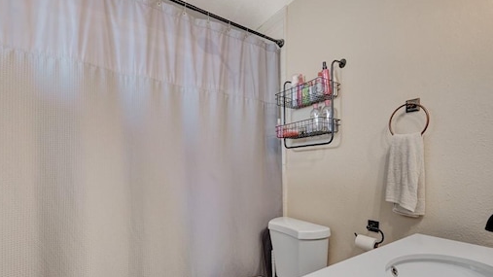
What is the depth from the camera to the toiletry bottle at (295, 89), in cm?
166.4
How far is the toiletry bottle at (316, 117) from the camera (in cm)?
153.2
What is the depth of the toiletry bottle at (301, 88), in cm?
162.9
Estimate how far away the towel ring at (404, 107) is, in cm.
108.4
